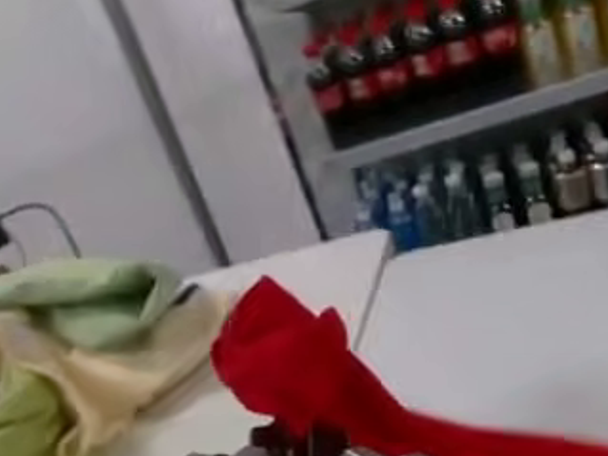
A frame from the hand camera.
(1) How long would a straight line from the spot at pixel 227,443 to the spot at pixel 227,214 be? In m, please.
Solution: About 1.839 m, straight-line.
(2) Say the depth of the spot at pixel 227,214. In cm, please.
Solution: Depth: 227.2 cm.
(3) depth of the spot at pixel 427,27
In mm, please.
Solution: Around 1317 mm.
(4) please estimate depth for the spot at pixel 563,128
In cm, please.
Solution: Looks like 147.7 cm.
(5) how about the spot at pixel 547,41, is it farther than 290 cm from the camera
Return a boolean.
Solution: False
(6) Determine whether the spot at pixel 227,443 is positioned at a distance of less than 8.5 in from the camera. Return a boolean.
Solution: False
